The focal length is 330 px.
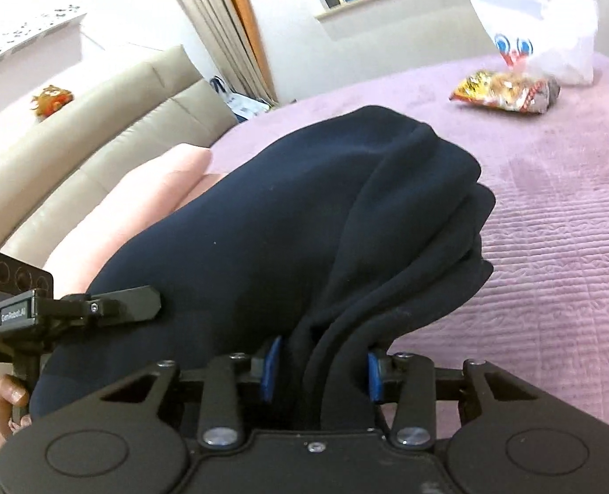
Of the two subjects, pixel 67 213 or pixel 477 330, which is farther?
pixel 67 213

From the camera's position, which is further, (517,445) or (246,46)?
(246,46)

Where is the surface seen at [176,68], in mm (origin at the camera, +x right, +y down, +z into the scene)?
(-678, -946, 1444)

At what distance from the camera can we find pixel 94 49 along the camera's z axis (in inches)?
47.58

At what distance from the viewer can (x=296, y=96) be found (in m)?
2.018

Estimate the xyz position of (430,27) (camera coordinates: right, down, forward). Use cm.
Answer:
(69.4, -125.4, 143.9)

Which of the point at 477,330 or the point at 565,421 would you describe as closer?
the point at 565,421

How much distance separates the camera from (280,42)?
180.3 cm

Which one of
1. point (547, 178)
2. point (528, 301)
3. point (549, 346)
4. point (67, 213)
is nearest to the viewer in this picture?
point (549, 346)

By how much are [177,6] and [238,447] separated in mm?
2403

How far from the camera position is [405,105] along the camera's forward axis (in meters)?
0.846

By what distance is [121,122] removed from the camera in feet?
3.978

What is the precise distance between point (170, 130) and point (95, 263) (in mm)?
967

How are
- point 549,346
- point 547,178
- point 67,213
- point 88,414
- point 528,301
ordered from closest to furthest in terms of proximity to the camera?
point 88,414 < point 549,346 < point 528,301 < point 547,178 < point 67,213

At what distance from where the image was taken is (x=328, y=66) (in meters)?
1.814

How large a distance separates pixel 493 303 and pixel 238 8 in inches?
85.58

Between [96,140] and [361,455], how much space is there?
147.1cm

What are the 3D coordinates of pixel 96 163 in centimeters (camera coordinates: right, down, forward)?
(-84.4, -34.8, 110.3)

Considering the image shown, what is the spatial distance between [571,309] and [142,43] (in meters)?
2.098

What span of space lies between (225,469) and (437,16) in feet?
6.668

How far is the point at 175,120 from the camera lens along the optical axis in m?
1.405

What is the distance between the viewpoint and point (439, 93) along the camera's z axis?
2.695 feet

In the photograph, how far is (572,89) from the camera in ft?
1.804
